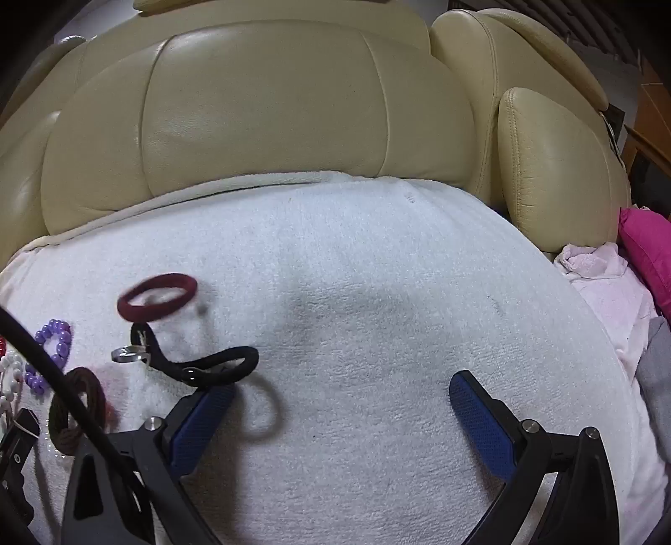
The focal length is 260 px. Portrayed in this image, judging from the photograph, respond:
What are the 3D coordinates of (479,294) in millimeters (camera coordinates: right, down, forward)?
(92, -1, 153)

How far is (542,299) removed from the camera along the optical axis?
15.8 centimetres

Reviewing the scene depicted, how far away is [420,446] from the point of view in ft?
0.301

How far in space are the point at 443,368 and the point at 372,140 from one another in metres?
0.255

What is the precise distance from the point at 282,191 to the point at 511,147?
1.164 feet

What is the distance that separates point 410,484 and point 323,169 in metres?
0.278

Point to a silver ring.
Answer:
(129, 356)

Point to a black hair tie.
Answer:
(209,367)

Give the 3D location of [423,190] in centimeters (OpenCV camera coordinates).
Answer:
(9.5, -12.0, 26.4)

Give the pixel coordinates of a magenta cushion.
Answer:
(649, 251)

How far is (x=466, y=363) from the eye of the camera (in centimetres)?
11.9

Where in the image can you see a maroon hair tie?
[157, 295]

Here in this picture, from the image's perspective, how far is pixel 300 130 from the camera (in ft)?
0.739

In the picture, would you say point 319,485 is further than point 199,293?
No

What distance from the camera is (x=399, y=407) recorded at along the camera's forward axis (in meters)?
0.104

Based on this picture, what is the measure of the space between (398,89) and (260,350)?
0.333m

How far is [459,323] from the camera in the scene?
135mm

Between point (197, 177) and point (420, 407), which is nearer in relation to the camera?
point (420, 407)

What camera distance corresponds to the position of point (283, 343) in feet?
0.399

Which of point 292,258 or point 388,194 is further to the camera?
point 388,194

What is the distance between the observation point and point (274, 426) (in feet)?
0.310
